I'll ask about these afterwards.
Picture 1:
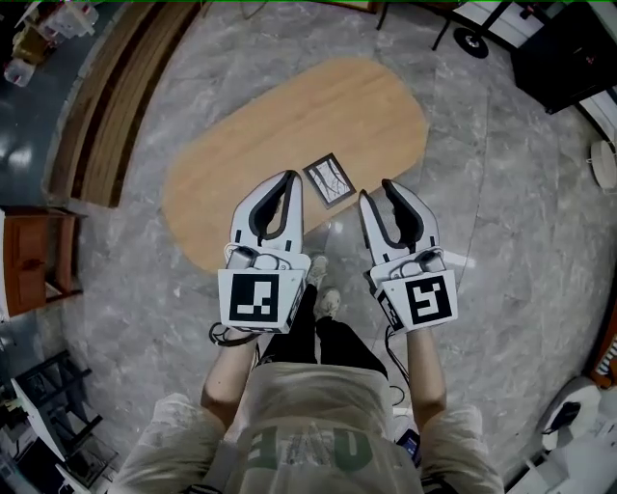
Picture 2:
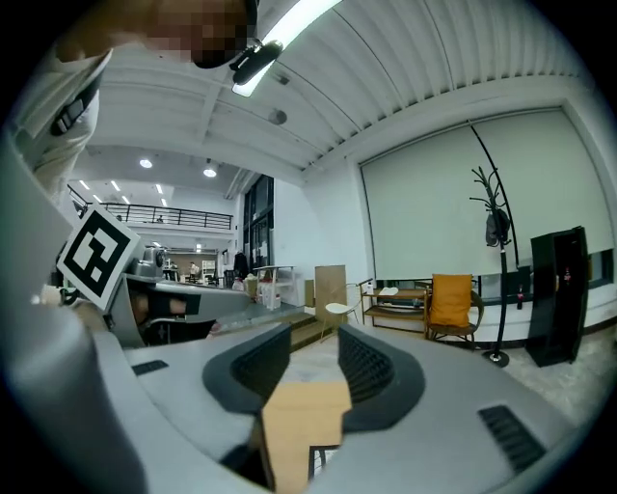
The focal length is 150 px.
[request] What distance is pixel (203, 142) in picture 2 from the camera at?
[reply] Close to 156cm.
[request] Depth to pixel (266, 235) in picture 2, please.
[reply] It's roughly 498cm from the lens.
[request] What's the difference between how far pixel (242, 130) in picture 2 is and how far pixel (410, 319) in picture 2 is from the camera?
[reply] About 50cm further away.
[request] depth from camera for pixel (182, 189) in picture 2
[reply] The depth is 577cm.
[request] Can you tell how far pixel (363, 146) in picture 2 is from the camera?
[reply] Close to 189cm.
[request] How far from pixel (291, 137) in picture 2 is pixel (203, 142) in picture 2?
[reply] Estimated: 135cm.
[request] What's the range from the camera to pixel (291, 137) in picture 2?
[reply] Somewhere near 198cm.
